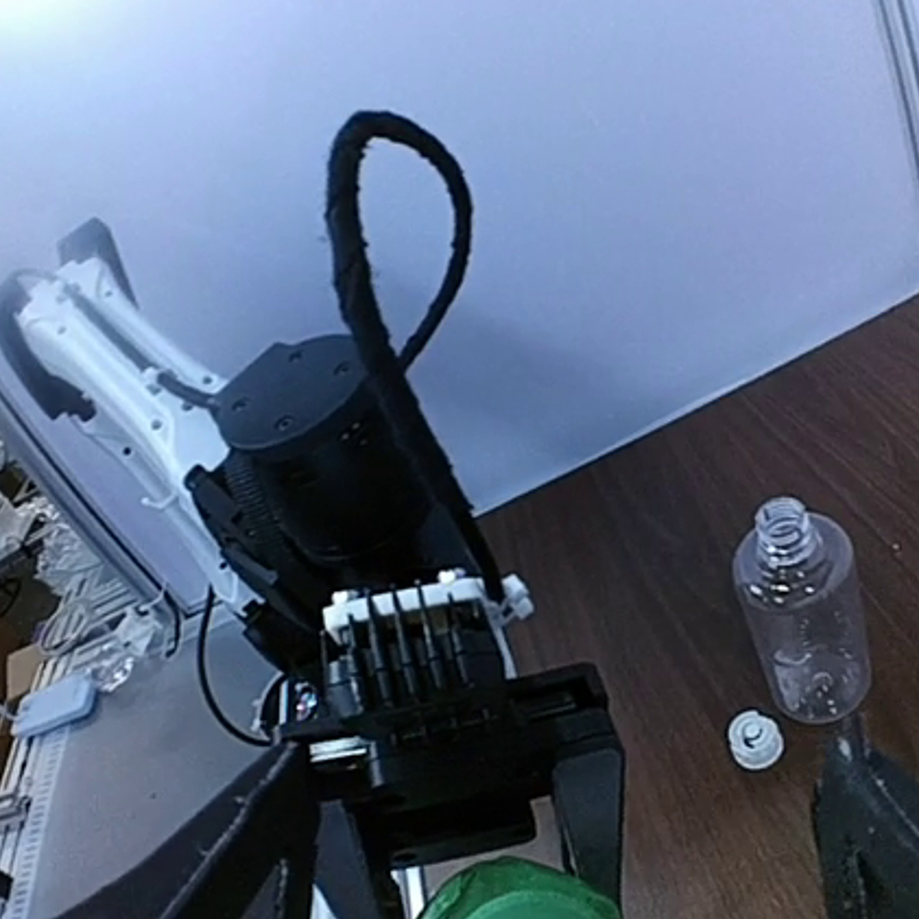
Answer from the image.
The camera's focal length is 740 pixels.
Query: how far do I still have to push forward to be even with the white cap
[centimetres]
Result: 23.2 cm
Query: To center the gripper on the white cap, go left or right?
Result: Right
